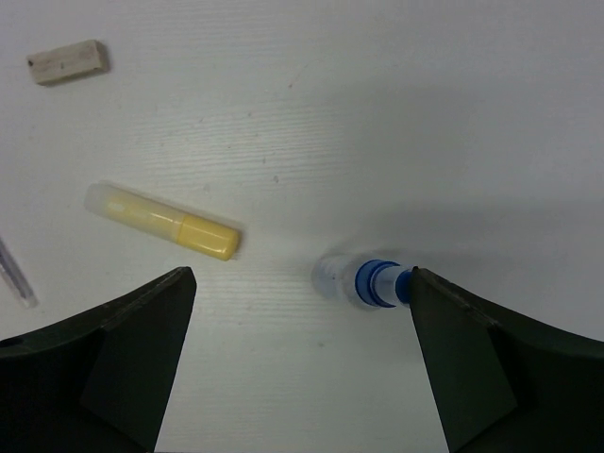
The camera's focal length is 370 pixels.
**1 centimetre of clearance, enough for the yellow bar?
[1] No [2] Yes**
[1] No

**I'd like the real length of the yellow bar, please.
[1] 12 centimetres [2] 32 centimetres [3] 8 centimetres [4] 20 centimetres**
[1] 12 centimetres

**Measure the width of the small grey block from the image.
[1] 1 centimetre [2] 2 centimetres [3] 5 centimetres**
[2] 2 centimetres

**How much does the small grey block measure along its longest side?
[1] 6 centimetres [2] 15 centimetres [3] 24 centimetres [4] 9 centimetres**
[1] 6 centimetres

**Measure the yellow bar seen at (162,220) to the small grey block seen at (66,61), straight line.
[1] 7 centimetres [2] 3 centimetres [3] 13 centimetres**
[3] 13 centimetres

